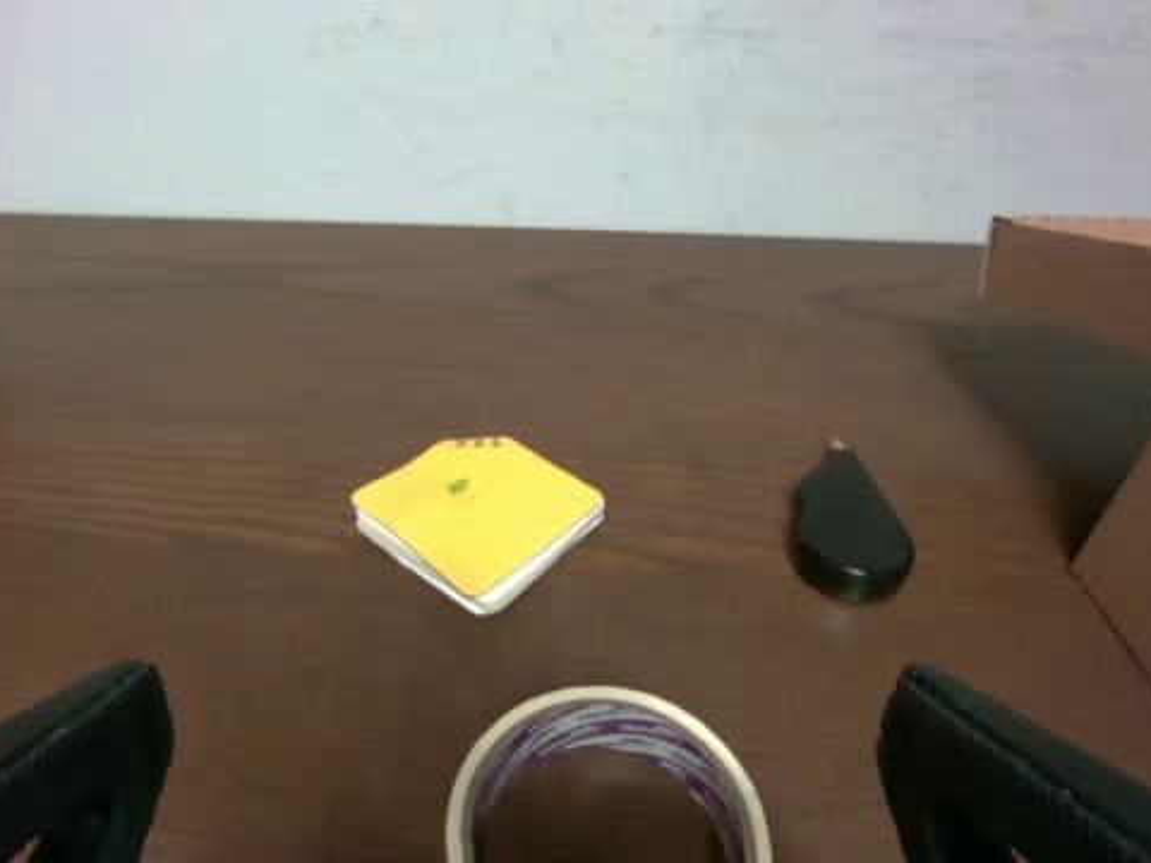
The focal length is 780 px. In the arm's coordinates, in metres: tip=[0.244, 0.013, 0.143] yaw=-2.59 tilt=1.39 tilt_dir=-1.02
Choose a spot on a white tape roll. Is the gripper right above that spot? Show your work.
White tape roll: at (579, 717)
Going straight down, the gripper lands: below the image
Offset right in the image ≈ 0.022 m
Offset up in the image ≈ 0.091 m
Image right, in the arm's axes = (cos(yaw), sin(yaw)) = (cos(-2.59), sin(-2.59)) = (-0.852, -0.524)
Image up, in the arm's axes = (-sin(yaw), cos(yaw)) = (0.524, -0.852)
Move = offset right × image right + offset up × image up = 0.022 × (-0.852, -0.524) + 0.091 × (0.524, -0.852) = (0.029, -0.089) m
New position = tip + move = (0.244, 0.013) + (0.029, -0.089) = (0.273, -0.076) m
Distance to move = √(0.029² + (-0.089)²) = 0.094 m
Lined up (within 0.02 m)? 0.094 ≥ 0.02, so no
